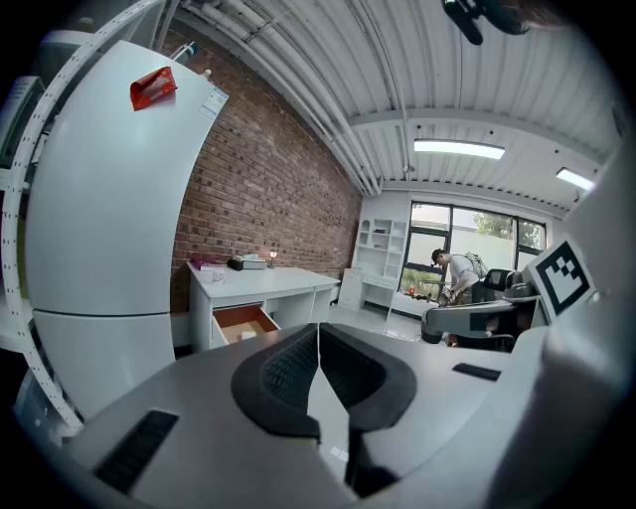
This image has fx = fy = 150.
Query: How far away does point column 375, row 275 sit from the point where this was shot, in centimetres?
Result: Point column 375, row 275 sits about 264.4 cm away.
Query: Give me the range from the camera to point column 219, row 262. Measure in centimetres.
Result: Roughly 104.3 cm.
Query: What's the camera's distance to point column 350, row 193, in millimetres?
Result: Approximately 2829 mm.
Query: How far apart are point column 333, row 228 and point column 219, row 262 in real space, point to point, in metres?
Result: My estimate is 1.848 m.
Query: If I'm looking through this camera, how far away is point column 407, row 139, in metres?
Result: About 1.815 m from the camera.
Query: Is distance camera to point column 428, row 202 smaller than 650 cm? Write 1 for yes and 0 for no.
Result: 1
